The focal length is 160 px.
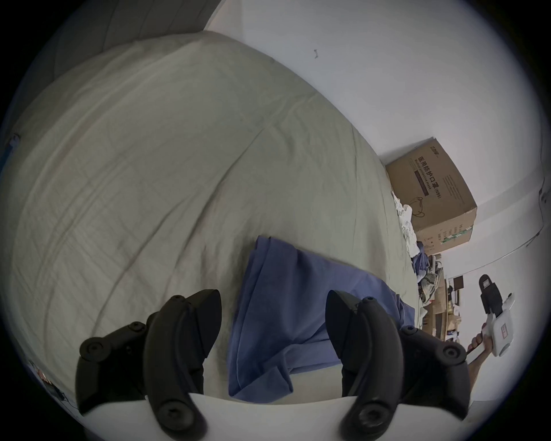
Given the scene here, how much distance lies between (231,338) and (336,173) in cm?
37.5

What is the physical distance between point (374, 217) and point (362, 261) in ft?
0.648

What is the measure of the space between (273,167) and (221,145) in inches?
3.23

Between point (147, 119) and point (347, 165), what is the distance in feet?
1.569

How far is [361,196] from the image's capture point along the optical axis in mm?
414

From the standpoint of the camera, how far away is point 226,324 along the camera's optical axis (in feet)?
0.407

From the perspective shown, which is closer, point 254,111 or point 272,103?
point 254,111

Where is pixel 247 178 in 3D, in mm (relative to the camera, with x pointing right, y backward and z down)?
(-35, -197, -54)

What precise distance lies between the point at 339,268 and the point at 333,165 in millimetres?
251

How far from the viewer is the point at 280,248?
18.1cm

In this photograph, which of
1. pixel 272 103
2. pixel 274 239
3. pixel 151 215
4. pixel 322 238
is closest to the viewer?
pixel 151 215

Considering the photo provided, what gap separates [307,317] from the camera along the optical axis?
16.8 centimetres

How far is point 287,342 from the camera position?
14.4 cm

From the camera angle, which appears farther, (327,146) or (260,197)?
(327,146)

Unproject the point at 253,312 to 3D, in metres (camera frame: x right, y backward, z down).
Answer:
(-0.021, -0.139, 0.087)

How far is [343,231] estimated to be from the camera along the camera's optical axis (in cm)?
29.1

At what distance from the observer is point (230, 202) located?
17.2 cm

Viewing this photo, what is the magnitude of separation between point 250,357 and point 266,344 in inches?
0.85

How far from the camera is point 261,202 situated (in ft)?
0.648

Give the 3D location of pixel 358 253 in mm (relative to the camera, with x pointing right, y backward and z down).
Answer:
(171, -303, 67)

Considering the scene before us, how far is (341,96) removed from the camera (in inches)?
28.10

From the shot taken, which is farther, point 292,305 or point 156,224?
point 292,305

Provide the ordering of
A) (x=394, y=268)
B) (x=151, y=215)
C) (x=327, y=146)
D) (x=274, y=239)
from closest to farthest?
(x=151, y=215)
(x=274, y=239)
(x=327, y=146)
(x=394, y=268)
